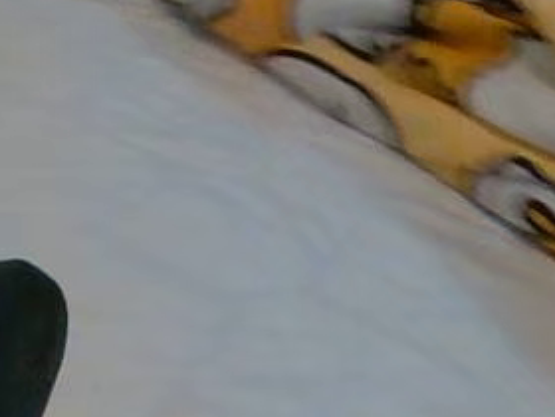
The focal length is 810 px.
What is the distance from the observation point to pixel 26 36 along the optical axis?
1.942ft

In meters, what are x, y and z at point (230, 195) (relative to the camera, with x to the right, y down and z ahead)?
(-0.026, -0.007, 0.454)

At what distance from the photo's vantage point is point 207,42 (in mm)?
597

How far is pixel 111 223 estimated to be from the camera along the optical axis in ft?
1.407

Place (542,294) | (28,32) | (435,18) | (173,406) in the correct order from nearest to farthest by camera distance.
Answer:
(173,406) → (542,294) → (435,18) → (28,32)

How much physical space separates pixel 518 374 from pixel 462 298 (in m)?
0.050

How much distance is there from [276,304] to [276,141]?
0.140 meters

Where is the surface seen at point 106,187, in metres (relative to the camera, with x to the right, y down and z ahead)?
(-0.096, -0.011, 0.454)

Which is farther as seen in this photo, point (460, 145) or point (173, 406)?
point (460, 145)

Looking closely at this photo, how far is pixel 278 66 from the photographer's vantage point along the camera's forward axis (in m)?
0.555

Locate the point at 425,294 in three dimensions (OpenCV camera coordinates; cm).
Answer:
(7.3, 4.3, 40.1)

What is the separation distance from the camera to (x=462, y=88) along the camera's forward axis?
0.465m

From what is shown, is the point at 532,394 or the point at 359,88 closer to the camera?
the point at 532,394

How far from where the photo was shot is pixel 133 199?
446 millimetres

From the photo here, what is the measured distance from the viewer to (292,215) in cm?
44.5

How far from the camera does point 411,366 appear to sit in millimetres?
365

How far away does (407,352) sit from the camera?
37.1 centimetres

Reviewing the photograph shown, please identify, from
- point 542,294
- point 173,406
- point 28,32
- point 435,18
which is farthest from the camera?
point 28,32

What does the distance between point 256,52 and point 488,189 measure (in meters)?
0.198

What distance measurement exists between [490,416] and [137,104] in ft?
0.983

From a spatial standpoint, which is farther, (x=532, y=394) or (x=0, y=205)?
(x=0, y=205)

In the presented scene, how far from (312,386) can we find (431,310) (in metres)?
0.077

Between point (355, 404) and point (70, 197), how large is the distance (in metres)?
0.198
